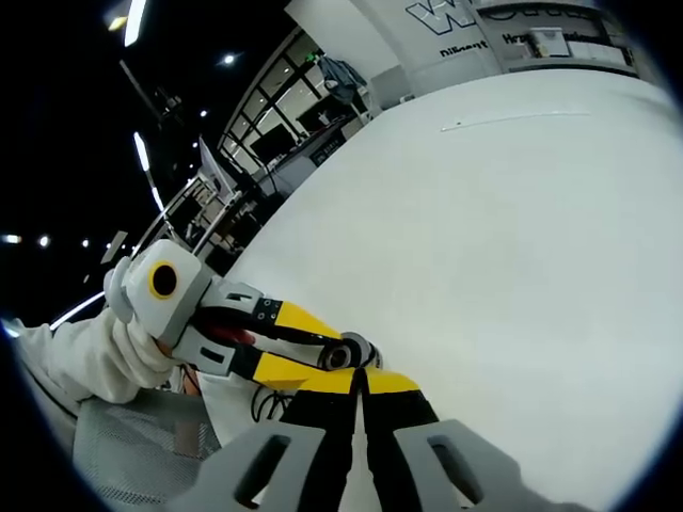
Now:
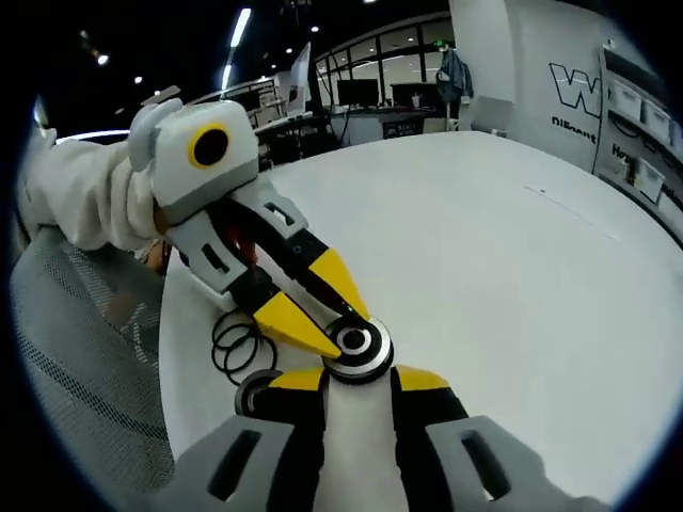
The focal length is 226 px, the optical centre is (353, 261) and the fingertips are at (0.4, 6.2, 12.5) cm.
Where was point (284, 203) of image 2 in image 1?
[239, 287]
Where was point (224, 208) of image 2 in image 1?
[202, 316]
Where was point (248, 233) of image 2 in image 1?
[229, 324]
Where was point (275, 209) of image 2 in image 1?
[236, 296]
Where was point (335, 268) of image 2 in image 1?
[295, 313]
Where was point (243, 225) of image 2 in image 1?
[221, 320]
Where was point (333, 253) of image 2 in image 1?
[287, 303]
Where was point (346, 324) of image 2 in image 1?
[329, 350]
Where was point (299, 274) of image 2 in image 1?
[276, 333]
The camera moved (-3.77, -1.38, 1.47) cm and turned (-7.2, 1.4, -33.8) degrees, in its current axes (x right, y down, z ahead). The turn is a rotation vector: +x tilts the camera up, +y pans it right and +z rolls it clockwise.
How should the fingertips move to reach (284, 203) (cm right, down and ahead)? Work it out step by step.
Same point in image 1: (239, 287)
Lens distortion: too large to triangulate
Depth by eye ≈ 14.8 cm
Right of the camera ≈ -4.8 cm
Down from the camera ≈ -4.1 cm
From the fingertips = (right, down, depth) − fingertips = (-4.8, -4.1, 14.8) − (0.4, 6.2, 12.5) = (-5.2, -10.3, 2.3) cm
Would closing now pinch that exact spot? no
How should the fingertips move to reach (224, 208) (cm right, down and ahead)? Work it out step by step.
Same point in image 1: (202, 316)
Lens distortion: too large to triangulate
Depth by eye ≈ 13.7 cm
Right of the camera ≈ -9.0 cm
Down from the camera ≈ -3.7 cm
From the fingertips = (right, down, depth) − fingertips = (-9.0, -3.7, 13.7) − (0.4, 6.2, 12.5) = (-9.4, -9.9, 1.2) cm
Would closing now pinch that exact spot? no
